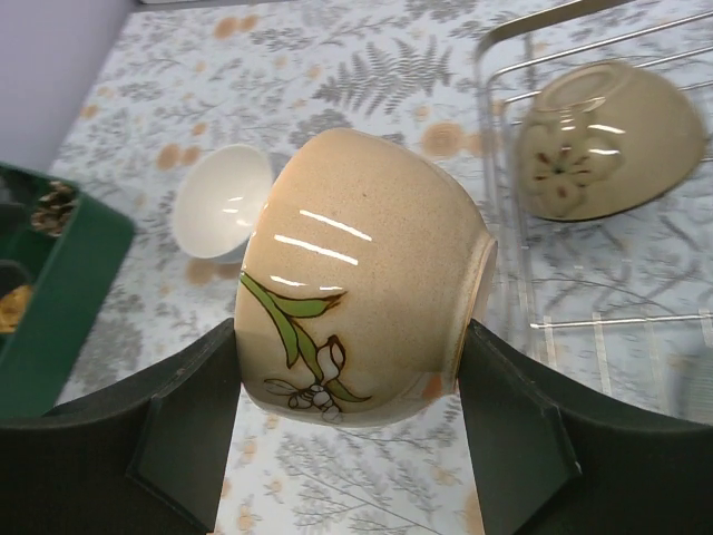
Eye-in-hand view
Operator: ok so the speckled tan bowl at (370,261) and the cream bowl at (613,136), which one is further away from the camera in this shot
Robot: the cream bowl
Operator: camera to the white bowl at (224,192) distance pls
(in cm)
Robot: 45.6 cm
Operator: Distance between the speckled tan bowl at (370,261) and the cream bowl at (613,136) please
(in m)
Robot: 0.187 m
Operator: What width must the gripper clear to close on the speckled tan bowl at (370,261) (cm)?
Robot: 7.0 cm
